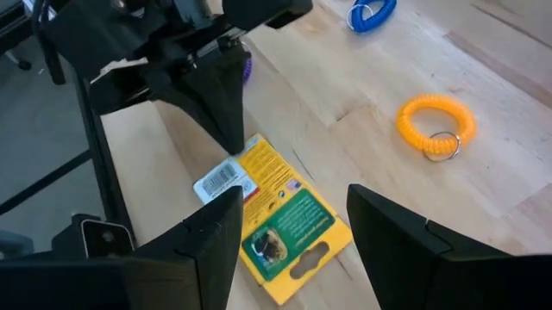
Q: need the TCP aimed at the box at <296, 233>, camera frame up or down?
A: Looks like down.
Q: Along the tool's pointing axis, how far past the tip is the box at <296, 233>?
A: 2.7 inches from the fingertips.
